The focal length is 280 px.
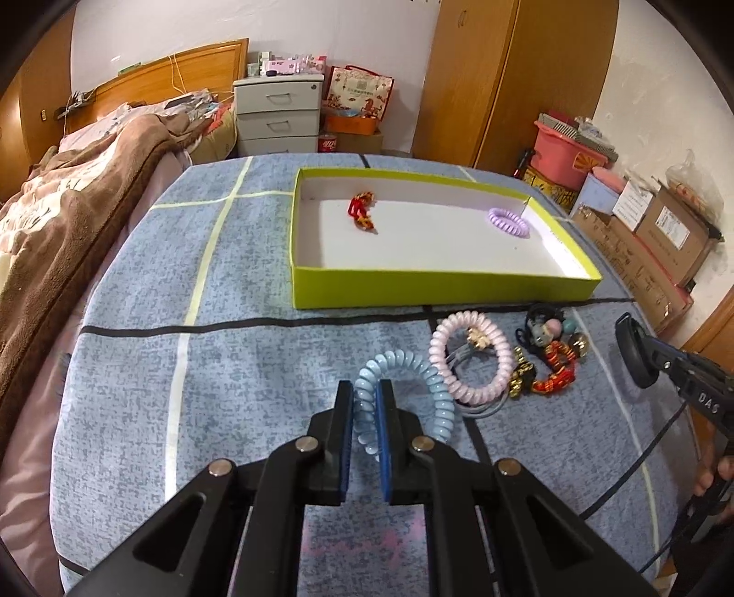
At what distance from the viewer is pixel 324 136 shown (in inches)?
48.93

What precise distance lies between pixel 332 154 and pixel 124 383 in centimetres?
36.2

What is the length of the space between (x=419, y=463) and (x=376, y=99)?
5.501ft

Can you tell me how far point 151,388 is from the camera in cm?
12.1

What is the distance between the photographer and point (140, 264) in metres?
0.18

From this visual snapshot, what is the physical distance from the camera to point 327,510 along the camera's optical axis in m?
0.10

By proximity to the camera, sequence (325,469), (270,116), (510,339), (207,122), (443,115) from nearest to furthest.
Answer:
(325,469) → (510,339) → (207,122) → (270,116) → (443,115)

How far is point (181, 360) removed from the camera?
0.14 metres

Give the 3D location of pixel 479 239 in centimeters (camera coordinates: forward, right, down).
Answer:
(25.0, 11.3, -7.4)

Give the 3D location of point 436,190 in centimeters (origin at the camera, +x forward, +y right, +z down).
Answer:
(27.5, 7.8, -13.4)

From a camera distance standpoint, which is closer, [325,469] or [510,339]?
[325,469]

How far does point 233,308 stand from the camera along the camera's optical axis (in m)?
0.16

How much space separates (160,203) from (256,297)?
20.4cm

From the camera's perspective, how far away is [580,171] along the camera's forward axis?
741mm

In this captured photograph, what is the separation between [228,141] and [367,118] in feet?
2.48

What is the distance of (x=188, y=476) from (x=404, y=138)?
1.95 meters

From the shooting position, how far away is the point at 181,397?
0.403 ft

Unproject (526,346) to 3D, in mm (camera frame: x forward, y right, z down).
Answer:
(175, 116, 21)

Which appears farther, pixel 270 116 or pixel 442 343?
pixel 270 116

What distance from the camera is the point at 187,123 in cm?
80.4

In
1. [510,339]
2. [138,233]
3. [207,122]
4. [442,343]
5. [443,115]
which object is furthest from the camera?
[443,115]

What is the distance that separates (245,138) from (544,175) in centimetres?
130.0

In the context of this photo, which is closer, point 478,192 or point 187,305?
point 187,305
